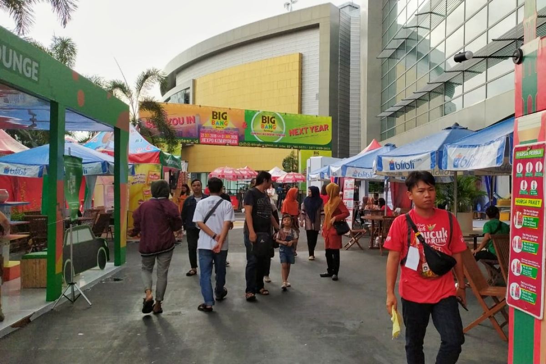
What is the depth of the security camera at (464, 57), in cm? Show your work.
Edge pixels: (453, 60), (472, 52)
True span ≈ 22.5 cm
Span in the image = √((472 - 453)² + (60 - 52)²) = 21 px
Focal length ≈ 420 px
Distance from the camera = focal length · true span / span in the image = 420 · 22.5 / 21 = 450.0 cm
